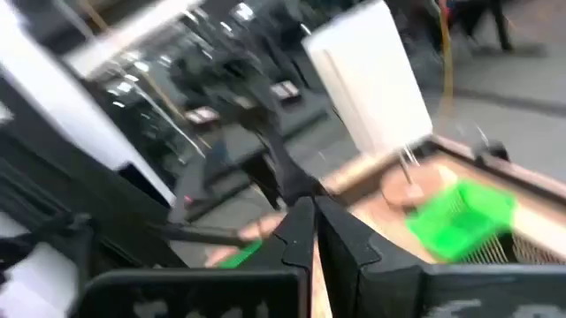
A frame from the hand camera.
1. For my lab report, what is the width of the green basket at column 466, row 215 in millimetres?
about 164mm
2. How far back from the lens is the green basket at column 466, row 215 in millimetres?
about 540mm
